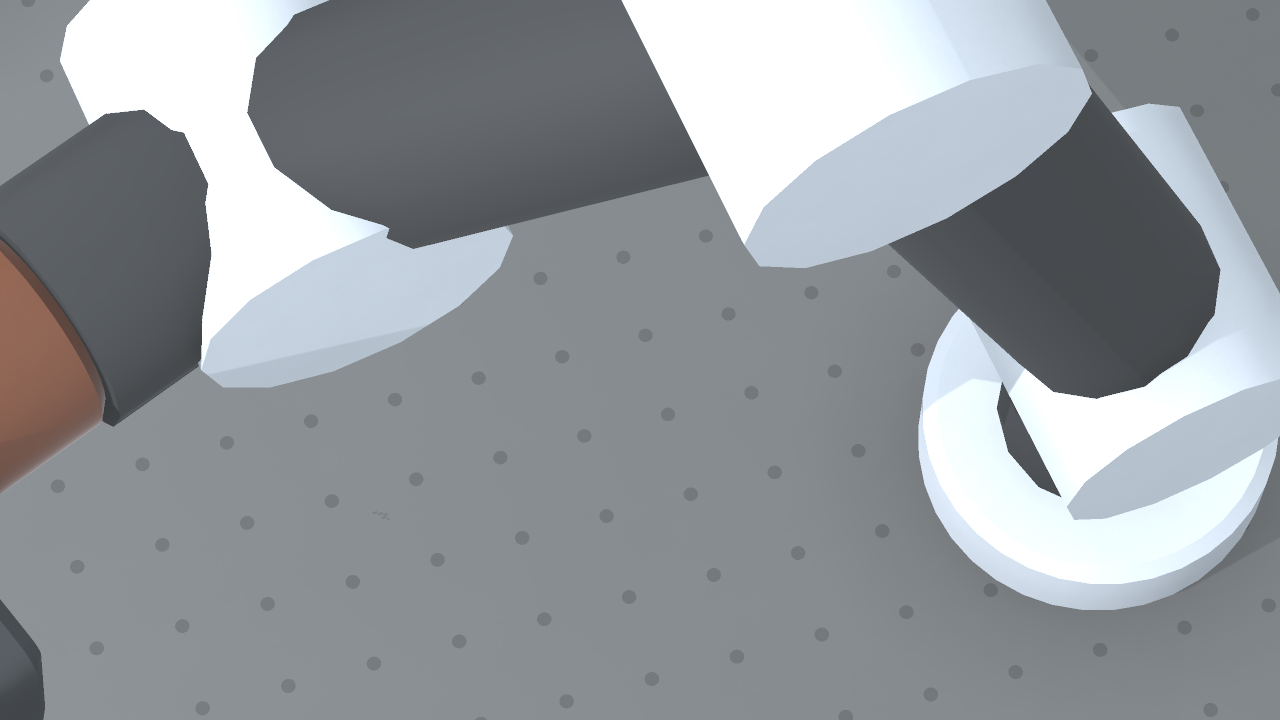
Could you estimate how far the point at 763,263 is from the camera? (Unit: m)
Approx. 0.98 m.

Estimate how far the point at 565,216 lies from the point at 1146,565 in the physical scene. (Unit: m)
Approx. 0.21 m.

The point at 565,216 or the point at 865,224: which one is farther away from the camera?
The point at 565,216.

Camera distance of the point at 1146,565? (Unit: m)
Approx. 1.35 m.

What depth would a depth sensor at the camera report for the point at 1055,545? (Unit: m)
Approx. 1.36 m.

